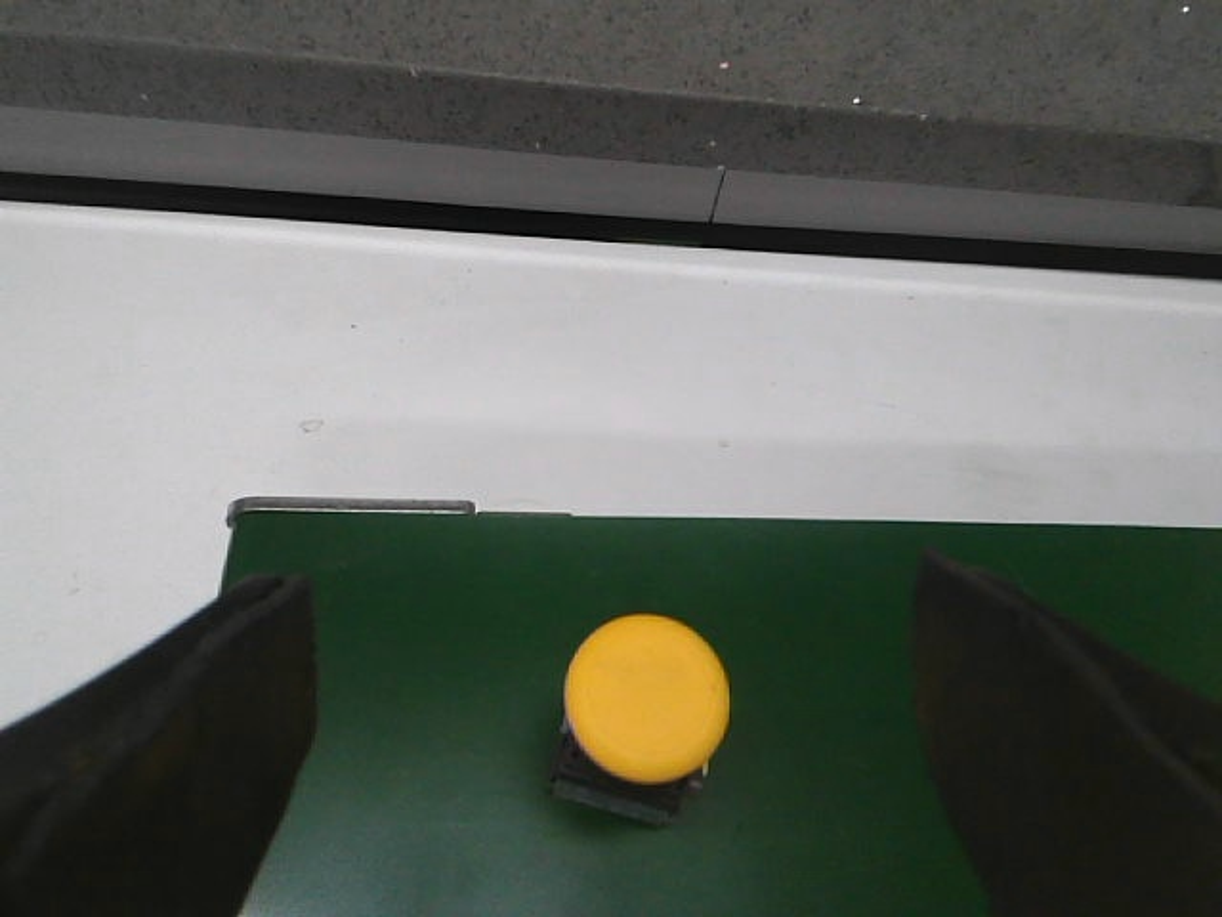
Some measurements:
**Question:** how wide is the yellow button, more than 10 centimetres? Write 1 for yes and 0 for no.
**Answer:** 0

